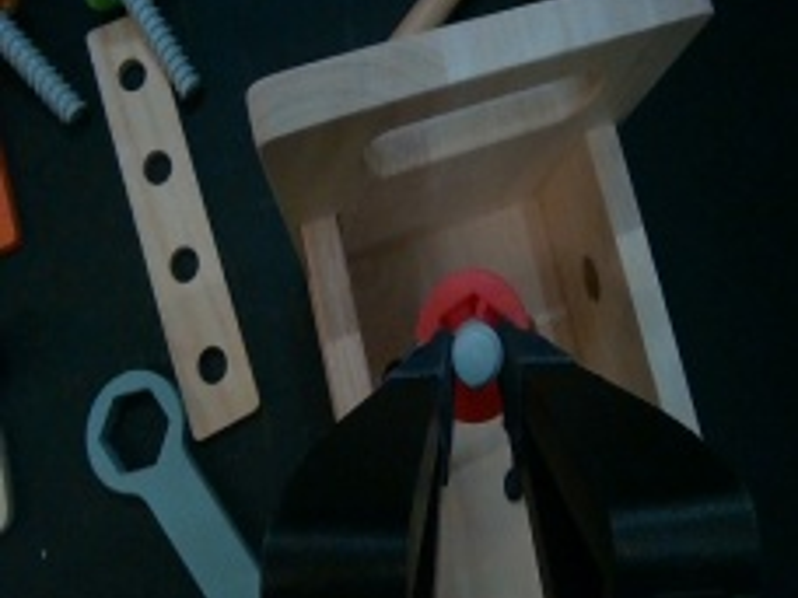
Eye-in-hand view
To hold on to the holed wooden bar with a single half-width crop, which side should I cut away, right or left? right
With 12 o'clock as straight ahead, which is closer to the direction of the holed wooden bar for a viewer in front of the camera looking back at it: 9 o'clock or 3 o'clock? 3 o'clock
